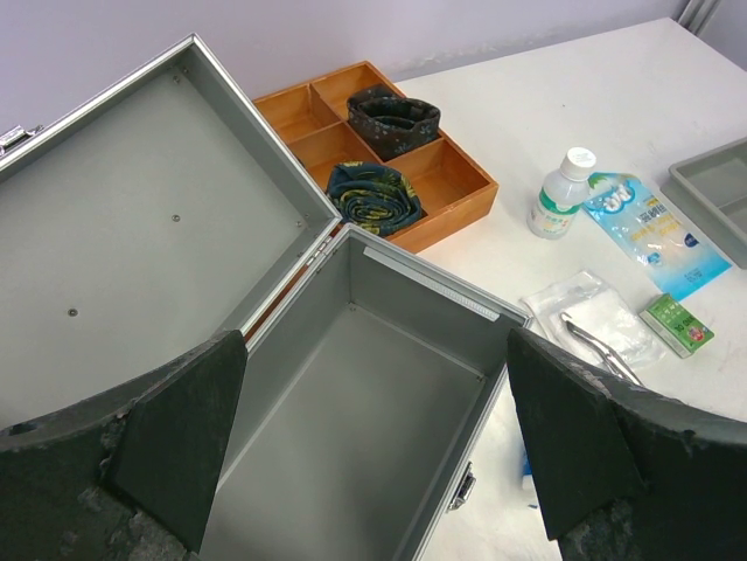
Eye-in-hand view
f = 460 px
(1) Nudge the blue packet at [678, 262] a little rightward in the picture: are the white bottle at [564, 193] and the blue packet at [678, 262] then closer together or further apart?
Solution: further apart
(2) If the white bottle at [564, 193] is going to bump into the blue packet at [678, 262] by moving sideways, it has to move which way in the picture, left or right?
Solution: right
